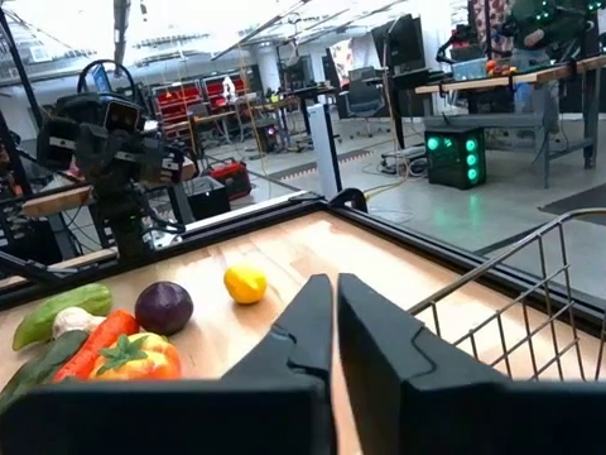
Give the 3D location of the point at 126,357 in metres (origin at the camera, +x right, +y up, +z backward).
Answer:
(-0.149, -0.110, -0.340)

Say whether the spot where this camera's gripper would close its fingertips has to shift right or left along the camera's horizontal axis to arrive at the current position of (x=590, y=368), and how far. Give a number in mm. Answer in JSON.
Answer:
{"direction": "right", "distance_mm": 210}

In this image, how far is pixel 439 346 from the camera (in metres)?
0.068

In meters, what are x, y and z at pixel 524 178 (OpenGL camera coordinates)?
(2.049, 0.451, -3.861)

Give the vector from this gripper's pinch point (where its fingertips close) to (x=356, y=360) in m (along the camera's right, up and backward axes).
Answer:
(0.005, -0.009, 0.023)

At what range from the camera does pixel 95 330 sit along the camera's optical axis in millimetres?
461

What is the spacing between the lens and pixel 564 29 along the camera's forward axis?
3.244 metres

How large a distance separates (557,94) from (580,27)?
49.7 centimetres

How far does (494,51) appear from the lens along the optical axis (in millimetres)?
3620

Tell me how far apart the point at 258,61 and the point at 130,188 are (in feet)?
17.127

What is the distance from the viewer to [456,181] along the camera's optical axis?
396.7 cm

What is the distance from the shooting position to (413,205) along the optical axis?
12.338 feet

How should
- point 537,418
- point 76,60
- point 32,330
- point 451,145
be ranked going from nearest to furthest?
point 537,418 < point 32,330 < point 451,145 < point 76,60

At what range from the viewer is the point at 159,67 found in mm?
4982

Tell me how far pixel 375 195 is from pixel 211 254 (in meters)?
3.713

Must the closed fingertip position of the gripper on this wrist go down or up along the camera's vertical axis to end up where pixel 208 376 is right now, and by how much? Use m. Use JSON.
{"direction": "down", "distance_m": 0.124}

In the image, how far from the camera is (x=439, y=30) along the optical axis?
4333mm

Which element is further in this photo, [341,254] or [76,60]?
[76,60]

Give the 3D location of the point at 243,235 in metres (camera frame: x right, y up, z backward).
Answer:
(-0.117, -0.016, -0.791)

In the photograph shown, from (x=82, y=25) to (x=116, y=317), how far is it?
5.255m

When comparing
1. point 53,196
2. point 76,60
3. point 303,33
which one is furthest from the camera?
point 303,33

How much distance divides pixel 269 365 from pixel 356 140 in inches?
237.89

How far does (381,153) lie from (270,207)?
501.3 cm

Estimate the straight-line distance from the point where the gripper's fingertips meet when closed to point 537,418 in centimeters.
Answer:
7.5

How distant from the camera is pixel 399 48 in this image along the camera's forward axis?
4.234 metres

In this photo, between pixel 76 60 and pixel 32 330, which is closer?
pixel 32 330
